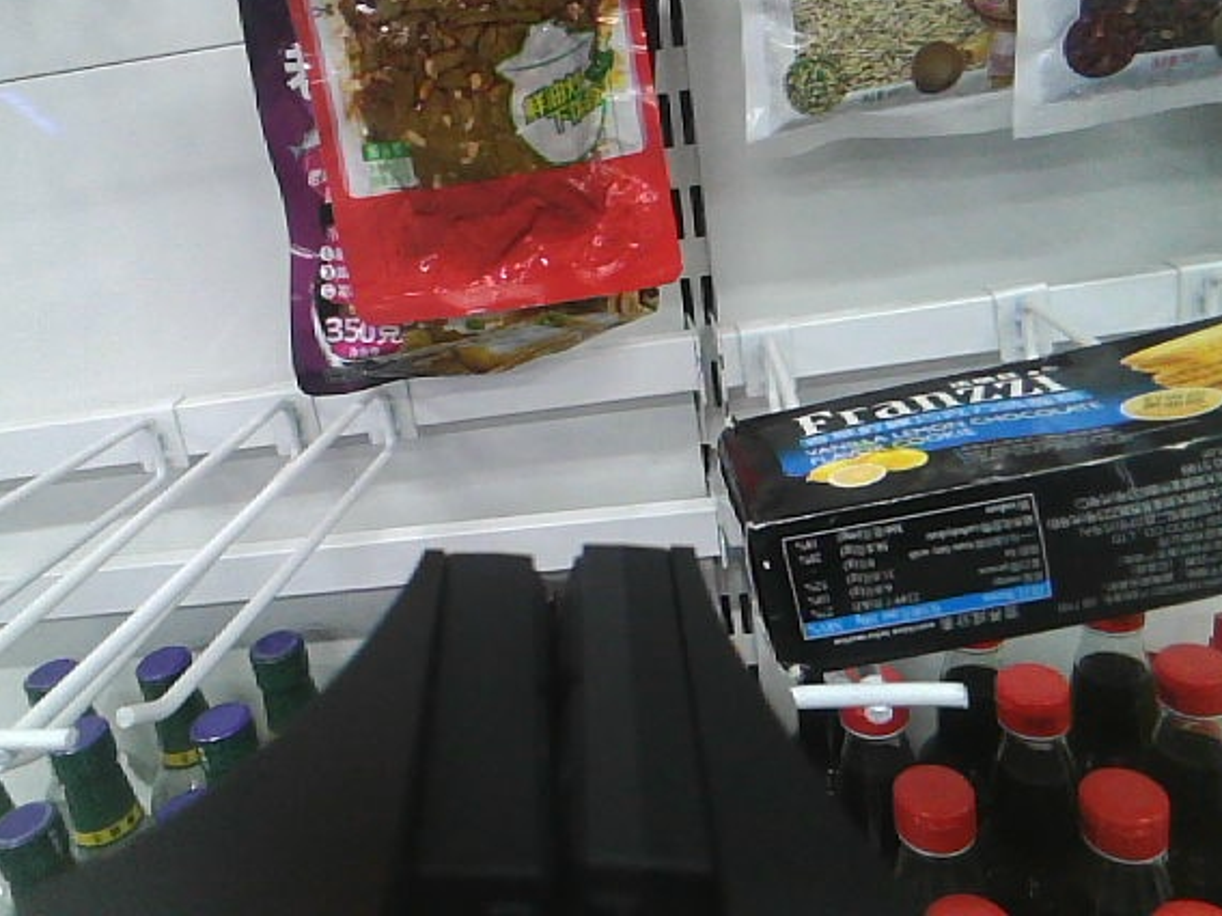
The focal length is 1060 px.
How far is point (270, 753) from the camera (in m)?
0.08
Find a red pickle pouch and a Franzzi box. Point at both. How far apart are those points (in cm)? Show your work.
Red pickle pouch: pixel (466, 16), depth ≈ 42.9 cm
Franzzi box: pixel (1074, 486), depth ≈ 22.3 cm
Offset across the image ≈ 21.9 cm
Depth offset = 42.9 - 22.3 = 20.6 cm
Distance = √(offset across the image² + depth offset²) = √(21.9² + 20.6²) = 30.1 cm
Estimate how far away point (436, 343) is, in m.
0.48
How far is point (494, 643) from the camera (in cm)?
9.7
